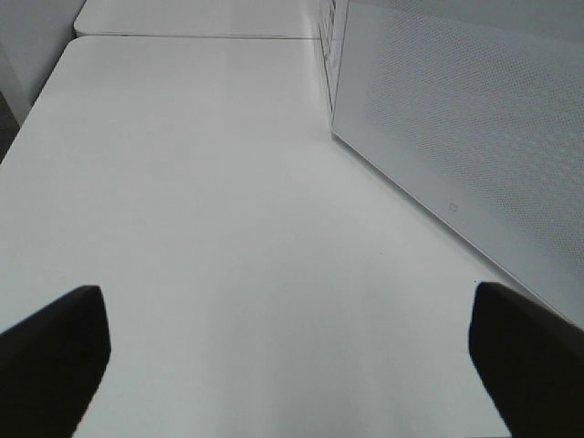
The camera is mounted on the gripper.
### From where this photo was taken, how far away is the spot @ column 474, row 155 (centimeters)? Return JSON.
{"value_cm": 36.9}

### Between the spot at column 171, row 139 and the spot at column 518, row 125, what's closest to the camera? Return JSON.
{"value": "spot at column 518, row 125"}

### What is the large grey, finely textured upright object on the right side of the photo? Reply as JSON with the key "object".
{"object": "partition panel"}

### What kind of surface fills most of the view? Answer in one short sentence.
A smooth, empty white tabletop fills most of the view.

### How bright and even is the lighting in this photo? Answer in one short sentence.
The lighting is bright and mostly even, with no harsh shadows.

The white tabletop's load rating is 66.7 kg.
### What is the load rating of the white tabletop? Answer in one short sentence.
The white tabletop's load rating is 66.7 kg.

